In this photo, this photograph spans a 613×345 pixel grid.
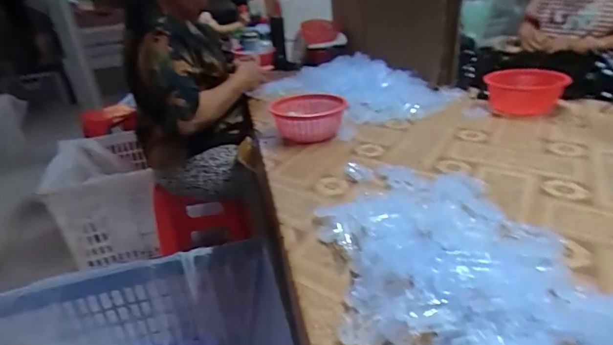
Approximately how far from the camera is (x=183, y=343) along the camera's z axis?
1159mm

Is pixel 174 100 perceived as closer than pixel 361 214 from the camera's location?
No

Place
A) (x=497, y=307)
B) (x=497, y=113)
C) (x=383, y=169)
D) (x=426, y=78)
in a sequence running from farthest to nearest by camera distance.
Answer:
(x=426, y=78)
(x=497, y=113)
(x=383, y=169)
(x=497, y=307)

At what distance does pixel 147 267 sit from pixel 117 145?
1203 millimetres

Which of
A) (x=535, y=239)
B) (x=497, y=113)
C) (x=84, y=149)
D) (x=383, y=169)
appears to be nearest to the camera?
(x=535, y=239)

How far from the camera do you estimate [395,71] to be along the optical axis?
119.9 cm

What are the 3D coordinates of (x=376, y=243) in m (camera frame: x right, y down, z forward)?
(0.089, 0.090, 0.487)

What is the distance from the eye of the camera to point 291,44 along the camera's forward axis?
158.6cm

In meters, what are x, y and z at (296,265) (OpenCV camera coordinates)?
(-0.013, 0.127, 0.525)

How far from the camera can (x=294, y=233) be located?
0.589 m

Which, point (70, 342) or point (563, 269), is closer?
point (563, 269)

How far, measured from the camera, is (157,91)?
1.062 meters

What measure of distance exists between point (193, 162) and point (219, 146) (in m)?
0.093

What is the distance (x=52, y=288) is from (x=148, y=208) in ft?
2.221

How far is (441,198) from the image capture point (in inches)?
22.97

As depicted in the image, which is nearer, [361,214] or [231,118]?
[361,214]

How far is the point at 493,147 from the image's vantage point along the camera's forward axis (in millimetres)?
777

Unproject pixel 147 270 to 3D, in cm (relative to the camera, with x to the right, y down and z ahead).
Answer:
(-43.7, 27.0, 105.1)

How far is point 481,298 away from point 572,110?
725mm

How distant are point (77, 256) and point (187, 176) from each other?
82.9 centimetres

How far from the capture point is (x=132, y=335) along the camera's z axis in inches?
43.73

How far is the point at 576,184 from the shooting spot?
0.632m

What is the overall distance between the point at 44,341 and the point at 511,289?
3.729ft
